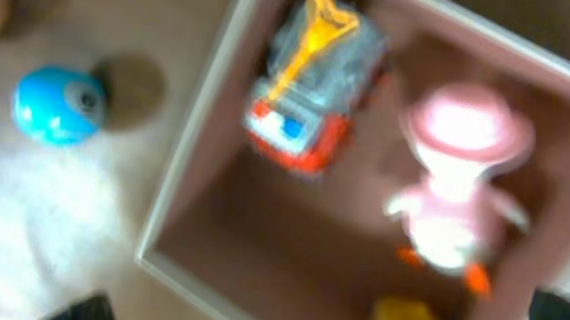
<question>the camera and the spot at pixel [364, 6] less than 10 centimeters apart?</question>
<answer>No</answer>
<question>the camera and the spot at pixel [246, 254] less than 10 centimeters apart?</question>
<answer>No</answer>
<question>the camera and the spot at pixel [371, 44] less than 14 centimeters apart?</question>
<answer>No</answer>
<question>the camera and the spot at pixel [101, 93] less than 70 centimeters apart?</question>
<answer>Yes</answer>
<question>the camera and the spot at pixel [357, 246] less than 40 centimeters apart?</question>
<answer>Yes</answer>
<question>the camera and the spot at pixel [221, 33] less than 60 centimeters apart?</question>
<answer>Yes</answer>
